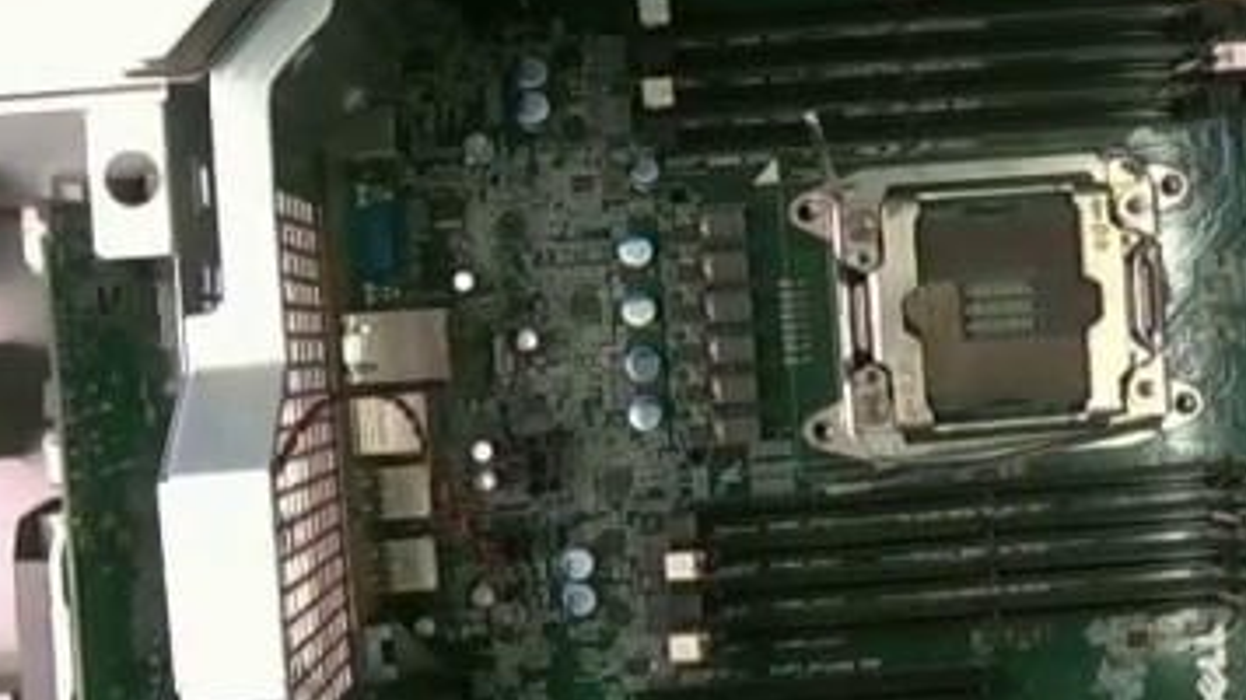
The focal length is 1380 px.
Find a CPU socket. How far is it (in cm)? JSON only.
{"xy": [995, 281], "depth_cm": 34.9}
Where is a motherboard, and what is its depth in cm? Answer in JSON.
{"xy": [957, 386], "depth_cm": 34.9}
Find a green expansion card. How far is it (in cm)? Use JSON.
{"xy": [92, 603], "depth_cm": 29.4}
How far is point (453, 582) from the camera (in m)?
0.35
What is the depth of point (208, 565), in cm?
20.1
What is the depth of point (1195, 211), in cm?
35.1
